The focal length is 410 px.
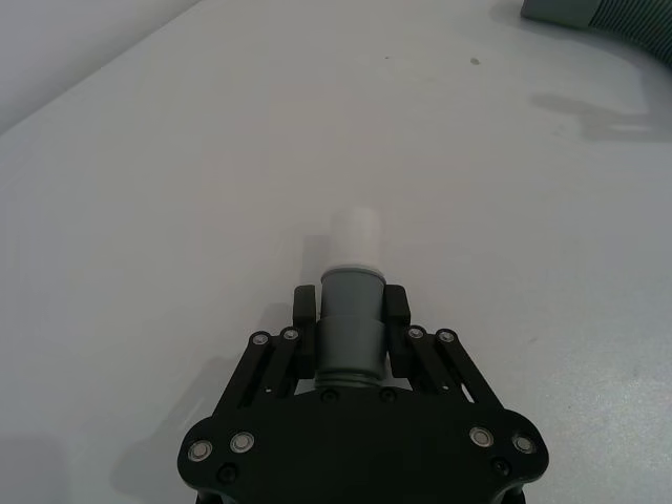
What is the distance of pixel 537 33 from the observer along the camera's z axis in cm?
26.0

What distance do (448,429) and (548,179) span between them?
0.15m

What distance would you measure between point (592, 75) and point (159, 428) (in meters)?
0.29

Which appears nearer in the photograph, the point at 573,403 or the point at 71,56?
the point at 573,403

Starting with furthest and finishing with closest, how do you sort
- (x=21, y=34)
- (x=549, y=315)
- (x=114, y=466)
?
(x=21, y=34) → (x=549, y=315) → (x=114, y=466)

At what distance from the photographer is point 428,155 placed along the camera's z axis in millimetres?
203

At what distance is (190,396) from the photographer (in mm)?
150

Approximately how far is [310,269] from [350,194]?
3.9 centimetres

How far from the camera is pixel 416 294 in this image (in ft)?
0.54

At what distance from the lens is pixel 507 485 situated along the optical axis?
94 mm

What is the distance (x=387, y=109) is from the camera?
215 mm

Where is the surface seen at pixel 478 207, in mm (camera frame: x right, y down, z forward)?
(66, -21, 191)

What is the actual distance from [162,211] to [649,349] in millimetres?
212

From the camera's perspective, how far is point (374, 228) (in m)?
0.17

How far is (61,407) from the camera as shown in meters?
0.14

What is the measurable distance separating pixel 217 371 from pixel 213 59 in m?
0.16

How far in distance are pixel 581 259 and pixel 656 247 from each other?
4.2 centimetres

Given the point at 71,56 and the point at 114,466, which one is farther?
the point at 71,56

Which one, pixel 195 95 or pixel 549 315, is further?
pixel 195 95

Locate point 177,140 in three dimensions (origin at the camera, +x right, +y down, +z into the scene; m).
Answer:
(-0.075, -0.054, 0.197)

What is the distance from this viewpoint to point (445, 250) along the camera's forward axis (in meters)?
0.18

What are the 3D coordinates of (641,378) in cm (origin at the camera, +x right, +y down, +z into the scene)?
(12.0, 4.9, 16.0)

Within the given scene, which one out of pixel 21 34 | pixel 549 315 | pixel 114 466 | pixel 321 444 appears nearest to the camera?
pixel 321 444
